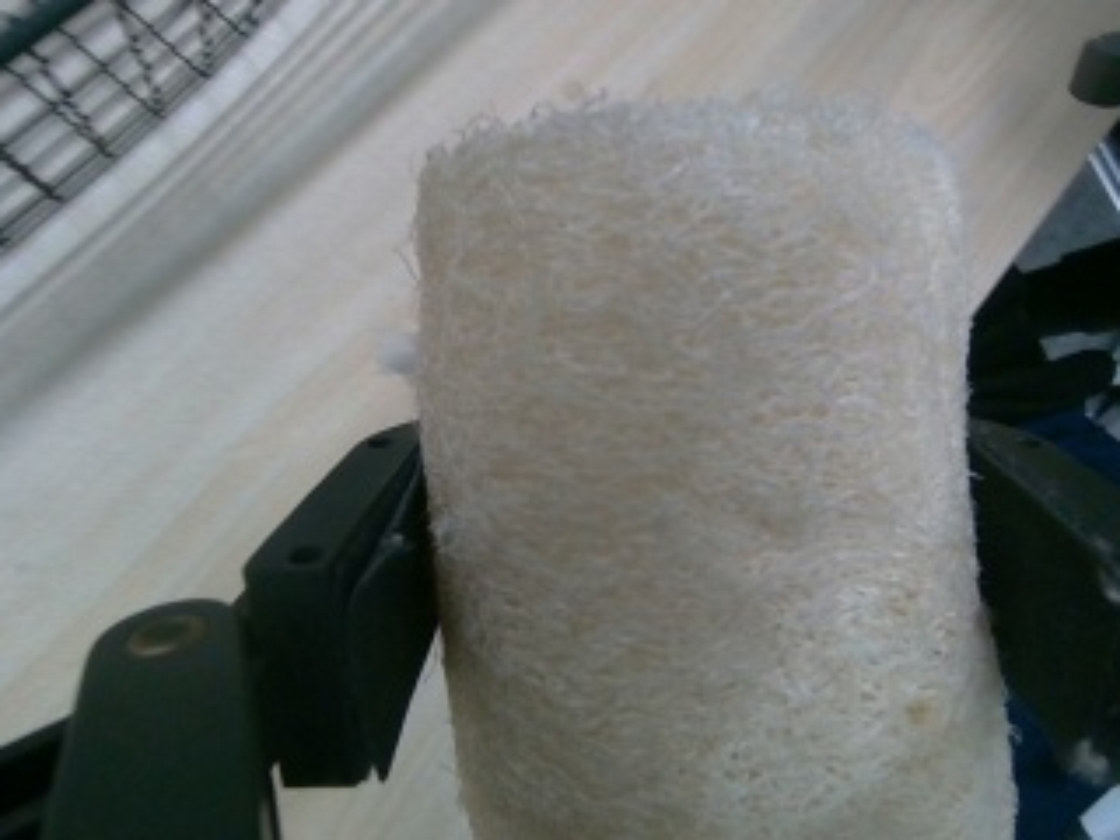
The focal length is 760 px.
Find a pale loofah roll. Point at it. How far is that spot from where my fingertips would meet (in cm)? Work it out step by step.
Where the fingertips would meet: at (688, 470), depth ≈ 11.4 cm
Pale loofah roll: at (722, 673), depth ≈ 6.9 cm
Ahead = object depth − fingertip depth = 6.9 − 11.4 = -4.5 cm
Right of the fingertips ≈ -0.1 cm
Down from the fingertips ≈ 1.5 cm
Total distance = √(ahead² + right² + down²) = √((-4.5)² + (-0.1)² + 1.5²) = 4.7 cm
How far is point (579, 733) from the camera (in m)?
0.071
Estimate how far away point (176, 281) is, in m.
0.170
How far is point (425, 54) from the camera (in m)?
0.188
